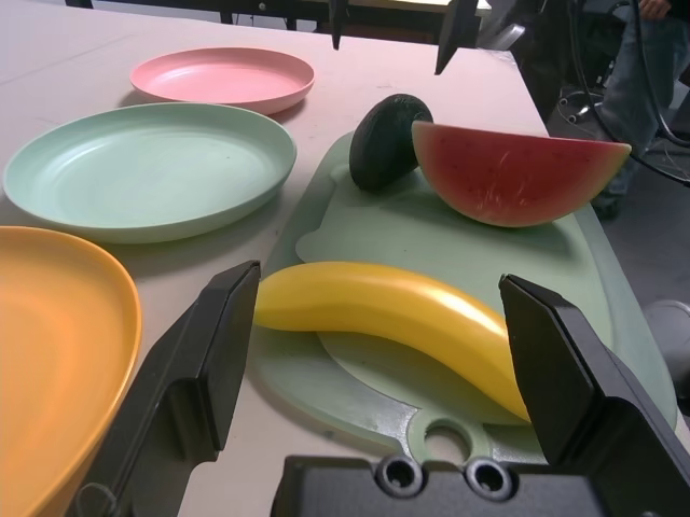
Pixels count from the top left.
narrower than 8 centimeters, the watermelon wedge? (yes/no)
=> yes
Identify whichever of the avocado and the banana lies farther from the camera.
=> the avocado
